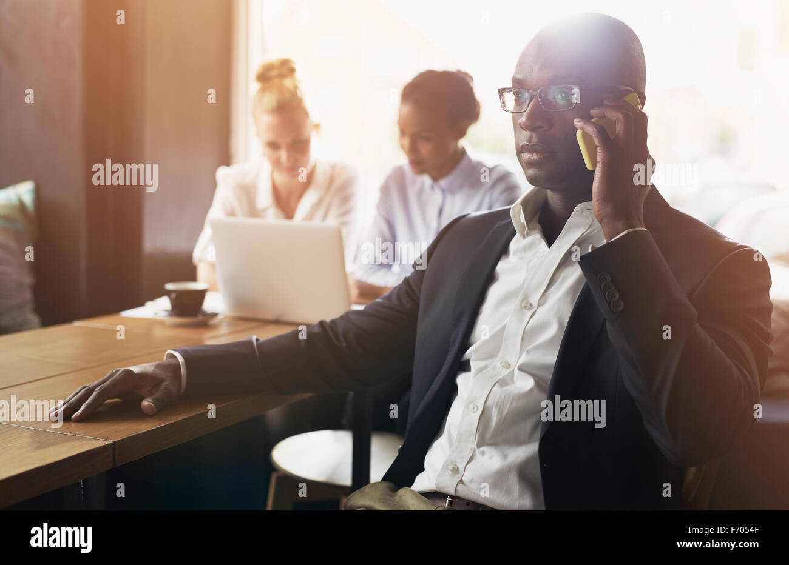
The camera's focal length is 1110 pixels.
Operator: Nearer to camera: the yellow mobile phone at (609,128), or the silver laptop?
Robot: The yellow mobile phone.
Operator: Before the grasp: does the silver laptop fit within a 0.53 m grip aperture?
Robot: Yes.
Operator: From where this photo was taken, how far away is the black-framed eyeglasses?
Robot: 1.57 m.
